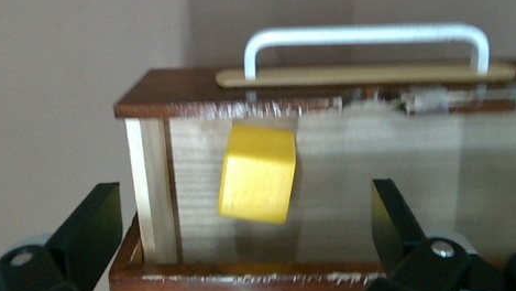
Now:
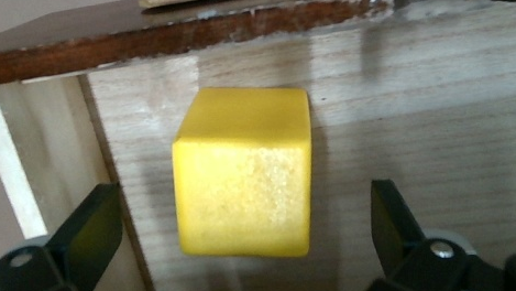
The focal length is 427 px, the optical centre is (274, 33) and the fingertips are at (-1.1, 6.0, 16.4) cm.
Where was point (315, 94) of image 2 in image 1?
[298, 136]
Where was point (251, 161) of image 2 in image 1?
[263, 169]
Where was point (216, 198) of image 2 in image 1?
[242, 187]
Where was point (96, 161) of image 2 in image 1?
[164, 159]
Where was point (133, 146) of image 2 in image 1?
[186, 153]
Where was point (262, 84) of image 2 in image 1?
[268, 126]
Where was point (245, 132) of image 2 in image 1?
[262, 154]
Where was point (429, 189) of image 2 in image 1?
[357, 197]
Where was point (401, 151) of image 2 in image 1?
[343, 174]
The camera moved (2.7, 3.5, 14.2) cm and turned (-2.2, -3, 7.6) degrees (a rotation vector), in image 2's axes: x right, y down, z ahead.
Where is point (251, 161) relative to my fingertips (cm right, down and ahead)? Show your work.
In image 1: (263, 169)
Lens distortion: small
With the camera's turn undone = (263, 169) rotated by (2.2, 3, -7.6) degrees = (302, 150)
Disparity in x = 302 - 251 = 51 px
Pixels from centre = 302 - 274 = 28 px
Depth = (focal length * move right - pixels from centre * move ahead) / disparity = (427 * 2.7 - 28 * 14.2) / 51 = (1152.9 - 397.6) / 51 = 755.3 / 51 = 14.8 cm
Right of the camera = (x - centre x) * depth / focal length = (251 - 274) * 14.8 / 427 = -0.8 cm
Down from the camera = (y - centre y) * depth / focal length = (161 - 33) * 14.8 / 427 = 4.4 cm
From the fingertips = (right, down, depth) - fingertips = (-0.8, 4.4, 14.8) - (-1.1, 6.0, 16.4) = (0.3, -1.6, -1.6) cm
Between the fingers? maybe
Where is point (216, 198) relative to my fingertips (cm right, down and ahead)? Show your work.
In image 1: (242, 187)
Lens distortion: small
With the camera's turn undone = (242, 187) rotated by (2.2, 3, -7.6) degrees = (284, 170)
Disparity in x = 284 - 216 = 68 px
Pixels from centre = 284 - 274 = 10 px
Depth = (focal length * move right - pixels from centre * move ahead) / disparity = (427 * 2.7 - 10 * 14.2) / 68 = (1152.9 - 142) / 68 = 1010.9 / 68 = 14.9 cm
Right of the camera = (x - centre x) * depth / focal length = (216 - 274) * 14.9 / 427 = -2.0 cm
Down from the camera = (y - centre y) * depth / focal length = (198 - 33) * 14.9 / 427 = 5.8 cm
From the fingertips = (right, down, depth) - fingertips = (-2.0, 5.8, 14.9) - (-1.1, 6.0, 16.4) = (-0.9, -0.2, -1.5) cm
Between the fingers? yes
